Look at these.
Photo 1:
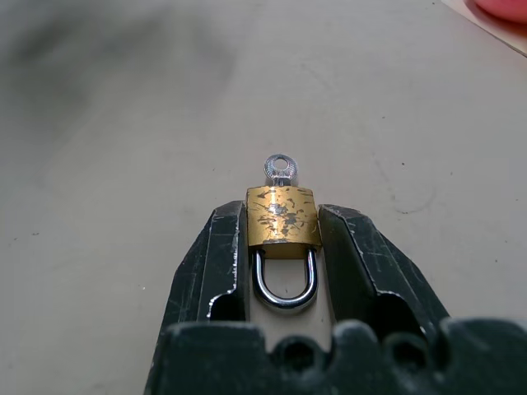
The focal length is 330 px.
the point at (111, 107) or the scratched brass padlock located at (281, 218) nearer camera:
The scratched brass padlock located at (281, 218)
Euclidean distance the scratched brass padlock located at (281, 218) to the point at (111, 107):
91 mm
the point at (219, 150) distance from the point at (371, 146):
68 mm
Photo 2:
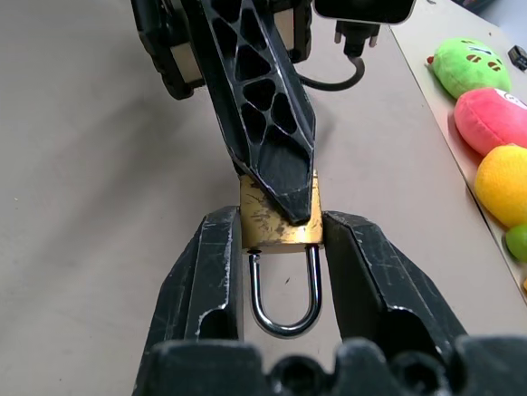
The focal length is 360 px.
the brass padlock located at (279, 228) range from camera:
103 mm
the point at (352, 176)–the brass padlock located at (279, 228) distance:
156 mm
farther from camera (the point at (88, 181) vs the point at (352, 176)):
The point at (352, 176)
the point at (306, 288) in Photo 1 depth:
94 mm
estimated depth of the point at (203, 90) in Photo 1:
155 mm
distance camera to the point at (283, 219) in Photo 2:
104 mm
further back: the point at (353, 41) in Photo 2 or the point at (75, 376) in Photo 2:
The point at (353, 41) in Photo 2
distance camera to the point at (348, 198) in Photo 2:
232 mm
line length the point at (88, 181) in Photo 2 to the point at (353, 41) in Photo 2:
142 mm
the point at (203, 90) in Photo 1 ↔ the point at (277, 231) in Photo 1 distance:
89 mm
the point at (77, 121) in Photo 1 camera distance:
132 mm
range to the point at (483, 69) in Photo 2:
369 mm
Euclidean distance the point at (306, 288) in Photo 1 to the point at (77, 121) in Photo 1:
112 mm
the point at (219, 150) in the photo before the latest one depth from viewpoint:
133 mm
